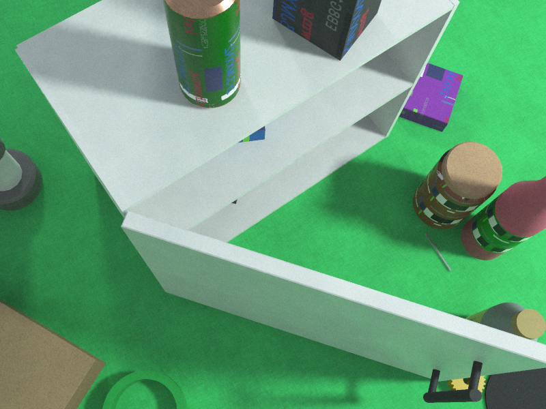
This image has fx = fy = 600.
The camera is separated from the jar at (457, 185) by 0.68 m.
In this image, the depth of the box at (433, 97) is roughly 0.84 m.
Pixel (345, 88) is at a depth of 0.69 m.
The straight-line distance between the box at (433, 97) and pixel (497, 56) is 0.15 m.
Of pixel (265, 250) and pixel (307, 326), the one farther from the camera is pixel (265, 250).
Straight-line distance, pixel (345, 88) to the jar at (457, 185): 0.17 m.
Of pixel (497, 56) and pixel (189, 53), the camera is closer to pixel (189, 53).
